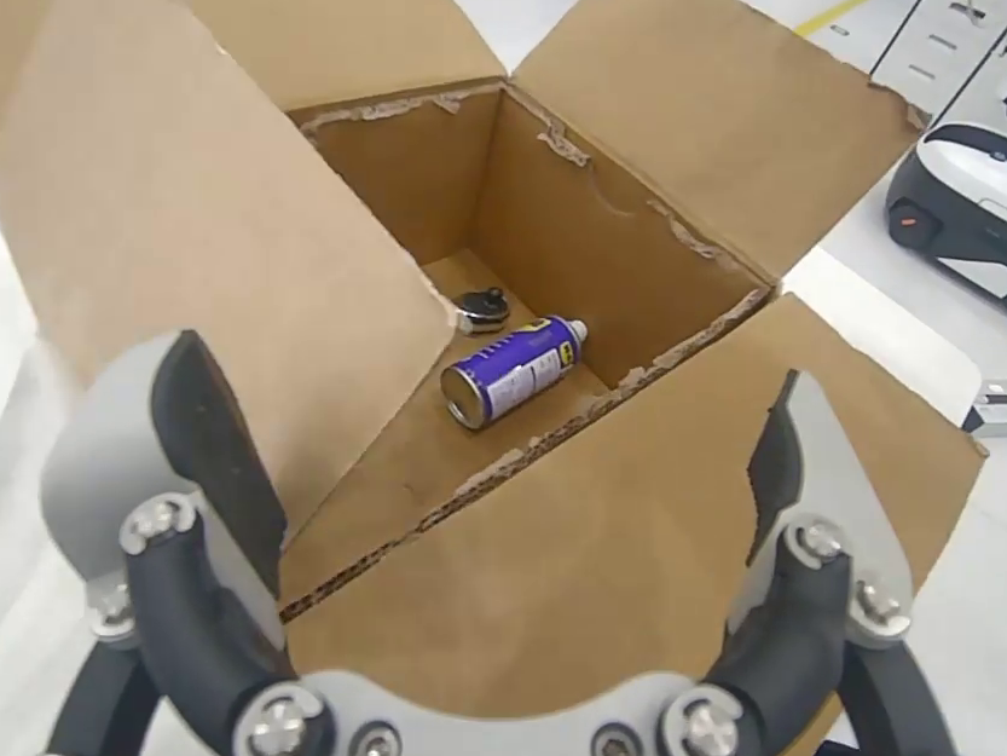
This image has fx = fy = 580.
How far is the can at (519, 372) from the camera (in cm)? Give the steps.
True size ≈ 4.5 cm
Endpoints: (499, 339), (535, 396)
Apparent size = √((535 - 499)² + (396 - 339)²) = 67 px
Depth = focal length · true size / apparent size = 580 · 4.5 / 67 = 39.0 cm
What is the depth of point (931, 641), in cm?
108.5
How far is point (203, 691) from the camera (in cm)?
6.2
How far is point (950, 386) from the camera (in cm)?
54.8
